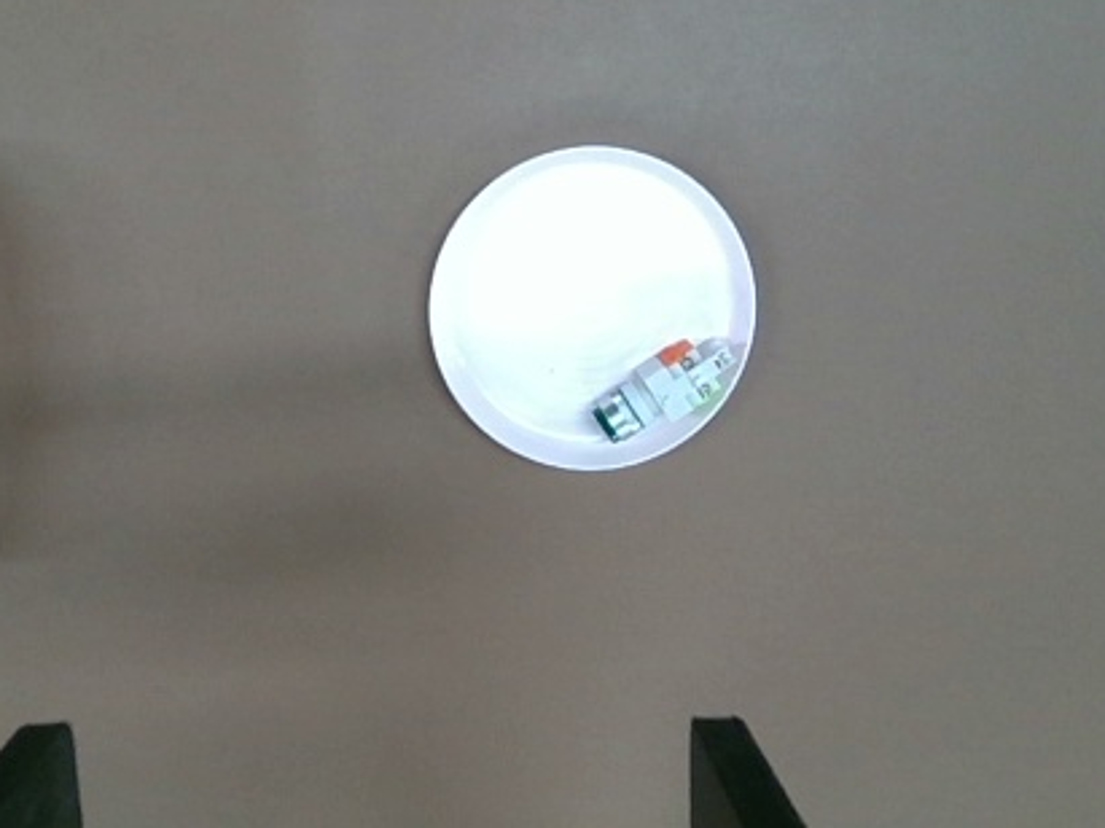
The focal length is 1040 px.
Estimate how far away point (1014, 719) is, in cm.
63.8
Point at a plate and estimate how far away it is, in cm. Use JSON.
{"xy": [552, 291], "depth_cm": 60.2}
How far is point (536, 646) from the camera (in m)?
0.642
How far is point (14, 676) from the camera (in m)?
0.659
